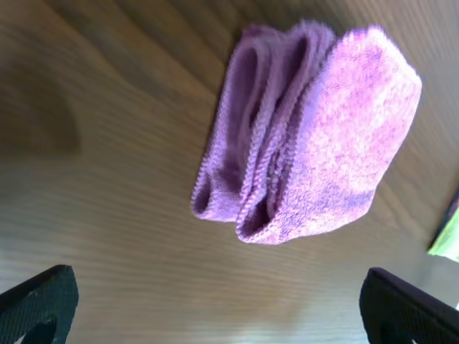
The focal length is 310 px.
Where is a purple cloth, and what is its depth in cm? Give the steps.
Location: (320, 98)
Endpoints: (278, 242), (336, 38)
Size in pixels = sqrt((336 - 278)**2 + (242 - 38)**2) = 212 px
Real size ~ 9.2 cm
Depth = focal length * real size / size in pixels = 310 * 9.2 / 212 = 13.5 cm
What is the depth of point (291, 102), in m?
0.12
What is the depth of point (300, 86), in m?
0.12
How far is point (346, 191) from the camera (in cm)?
19.5
